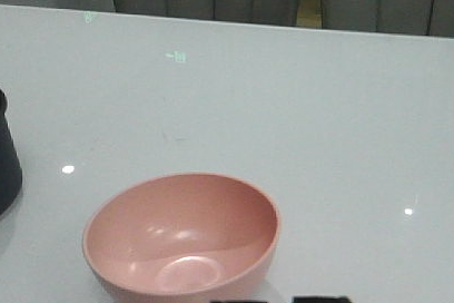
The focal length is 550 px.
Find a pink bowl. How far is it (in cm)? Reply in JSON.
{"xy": [183, 242], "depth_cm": 43.6}
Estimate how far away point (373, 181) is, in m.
0.54
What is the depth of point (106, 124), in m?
0.63
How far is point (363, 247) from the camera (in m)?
0.46
